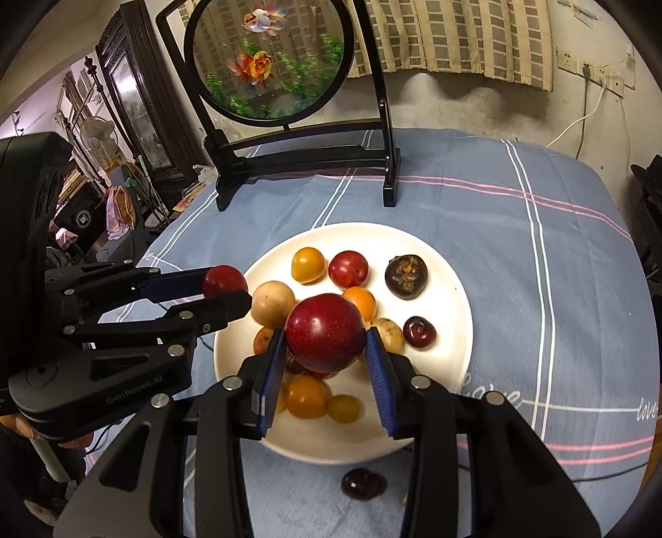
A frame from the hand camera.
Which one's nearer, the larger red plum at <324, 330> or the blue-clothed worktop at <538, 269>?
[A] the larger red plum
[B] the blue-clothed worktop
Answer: [A] the larger red plum
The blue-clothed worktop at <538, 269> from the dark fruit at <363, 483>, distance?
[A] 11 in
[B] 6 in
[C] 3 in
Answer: [A] 11 in
